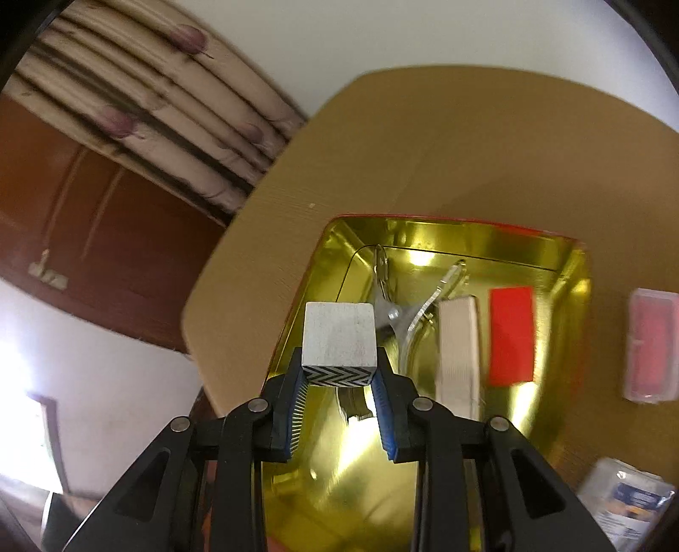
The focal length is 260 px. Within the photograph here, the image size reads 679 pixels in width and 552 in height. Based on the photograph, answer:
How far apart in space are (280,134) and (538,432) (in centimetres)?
83.7

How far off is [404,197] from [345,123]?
0.217m

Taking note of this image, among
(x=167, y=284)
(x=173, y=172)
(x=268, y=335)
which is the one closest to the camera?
(x=268, y=335)

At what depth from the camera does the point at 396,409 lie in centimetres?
7.3

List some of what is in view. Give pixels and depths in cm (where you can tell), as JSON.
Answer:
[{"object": "gold tray", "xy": [569, 272]}, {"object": "white cube", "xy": [340, 336], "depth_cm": 10.2}]

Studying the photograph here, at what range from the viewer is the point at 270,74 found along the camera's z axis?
0.520m

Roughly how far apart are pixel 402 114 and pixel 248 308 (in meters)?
0.306

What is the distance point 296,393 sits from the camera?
8.5cm

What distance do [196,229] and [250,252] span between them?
0.558 meters

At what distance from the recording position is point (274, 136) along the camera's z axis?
0.661 m

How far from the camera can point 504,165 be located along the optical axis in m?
0.168

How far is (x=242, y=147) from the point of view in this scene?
0.643 metres

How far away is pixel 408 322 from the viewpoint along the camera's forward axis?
0.522 ft

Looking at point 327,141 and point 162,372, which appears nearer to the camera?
point 327,141

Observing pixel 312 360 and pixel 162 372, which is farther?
pixel 162 372

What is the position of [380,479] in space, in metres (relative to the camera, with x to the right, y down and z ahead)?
(0.028, 0.121, 0.130)

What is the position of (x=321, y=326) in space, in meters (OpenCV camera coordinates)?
(-0.006, 0.016, 0.105)

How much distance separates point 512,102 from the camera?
0.602 feet
